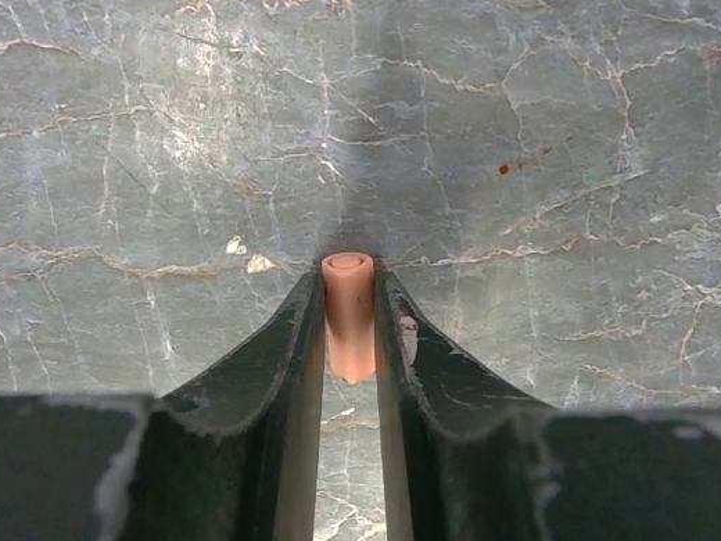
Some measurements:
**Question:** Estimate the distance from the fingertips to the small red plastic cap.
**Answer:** 0.6 centimeters

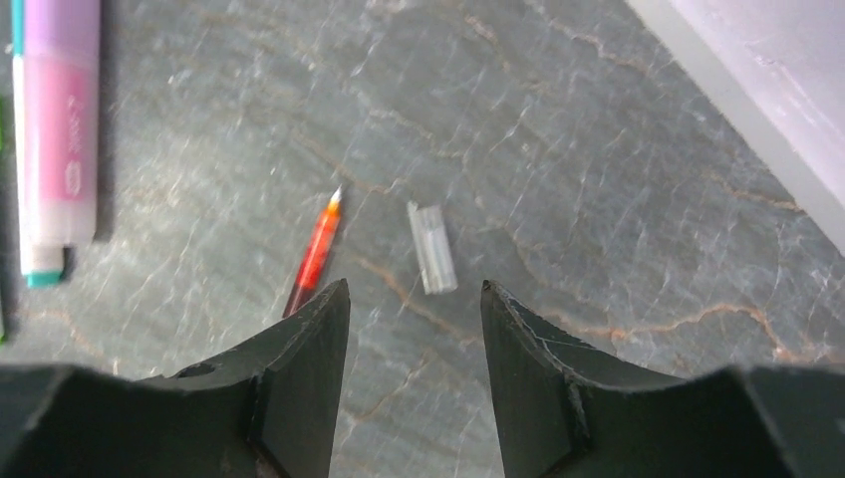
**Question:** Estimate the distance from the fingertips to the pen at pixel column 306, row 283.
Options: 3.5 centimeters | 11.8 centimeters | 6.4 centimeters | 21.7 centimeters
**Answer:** 6.4 centimeters

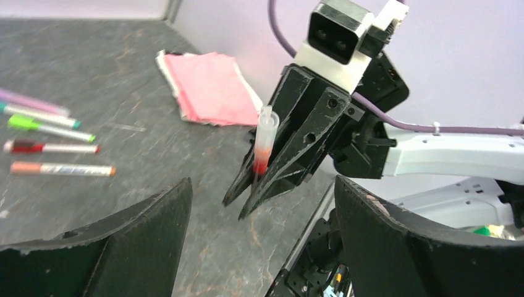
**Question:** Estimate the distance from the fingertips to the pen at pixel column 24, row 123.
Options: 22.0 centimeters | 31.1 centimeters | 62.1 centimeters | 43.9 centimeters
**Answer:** 43.9 centimeters

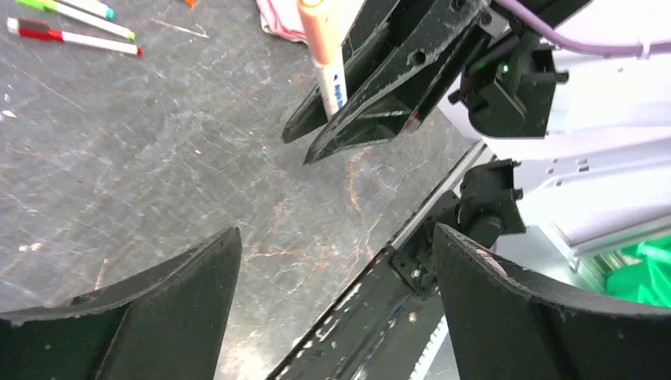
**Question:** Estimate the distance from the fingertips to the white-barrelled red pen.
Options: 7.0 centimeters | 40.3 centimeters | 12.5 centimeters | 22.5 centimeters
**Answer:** 40.3 centimeters

